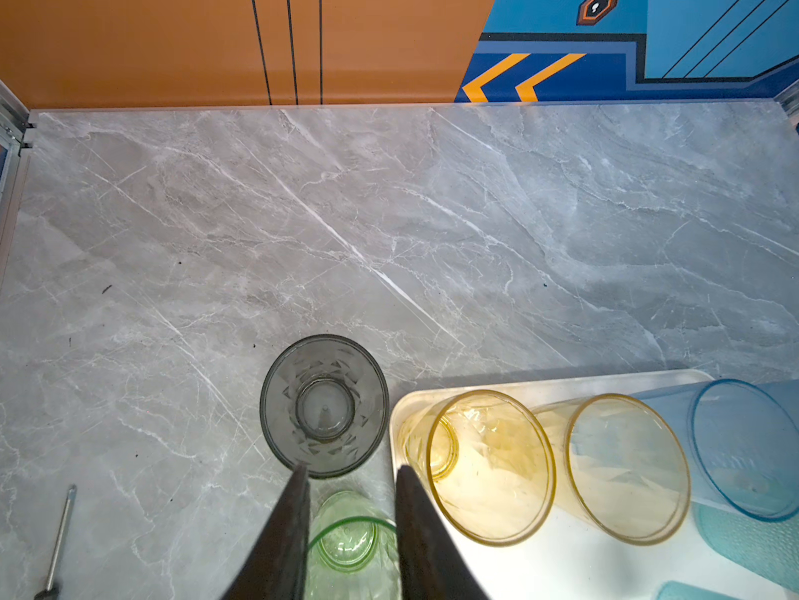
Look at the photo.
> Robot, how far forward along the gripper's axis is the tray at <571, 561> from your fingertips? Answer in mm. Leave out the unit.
116
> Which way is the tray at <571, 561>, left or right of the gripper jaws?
right
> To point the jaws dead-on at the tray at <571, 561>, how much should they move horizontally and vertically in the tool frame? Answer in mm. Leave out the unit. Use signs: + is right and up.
(210, -269)
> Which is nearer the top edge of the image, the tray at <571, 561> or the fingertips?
the fingertips
